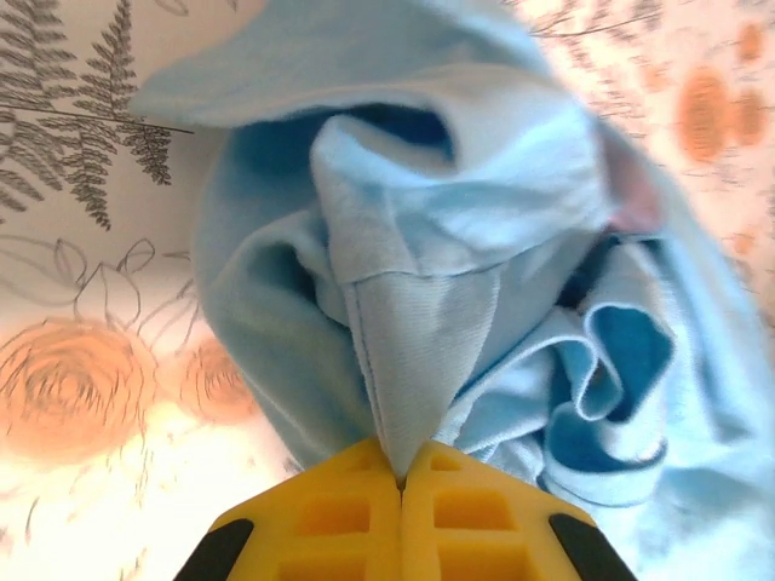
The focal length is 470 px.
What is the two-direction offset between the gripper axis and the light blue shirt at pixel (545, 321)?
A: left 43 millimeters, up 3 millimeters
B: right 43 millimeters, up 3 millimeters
B

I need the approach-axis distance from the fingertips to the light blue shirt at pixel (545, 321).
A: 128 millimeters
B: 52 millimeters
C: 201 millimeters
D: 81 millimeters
B

